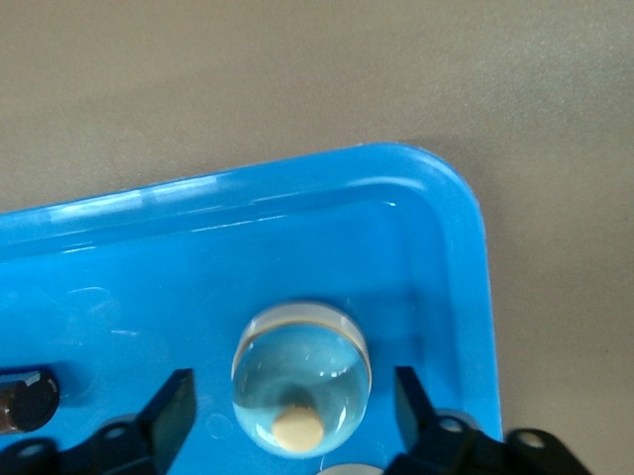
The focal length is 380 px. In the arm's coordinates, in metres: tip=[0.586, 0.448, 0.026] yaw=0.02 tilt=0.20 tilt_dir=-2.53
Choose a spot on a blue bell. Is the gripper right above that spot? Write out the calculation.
Blue bell: at (302, 382)
Where the gripper would land: (293, 378)
Gap right in the image ~ 0.006 m
Gap up in the image ~ 0.005 m
Image right, in the arm's axes = (cos(yaw), sin(yaw)) = (cos(0.02), sin(0.02)) = (1.000, 0.020)
Image up, in the arm's axes = (-sin(yaw), cos(yaw)) = (-0.020, 1.000)
Move = gap right * image right + gap up * image up = 0.006 * (1.000, 0.020) + 0.005 * (-0.020, 1.000) = (0.006, 0.005) m
New position = tip + move = (0.586, 0.448) + (0.006, 0.005) = (0.592, 0.453) m
Length of the move = sqrt(0.006**2 + 0.005**2) = 0.008 m
Lined up (within 0.02 m)? 0.008 < 0.02, so yes
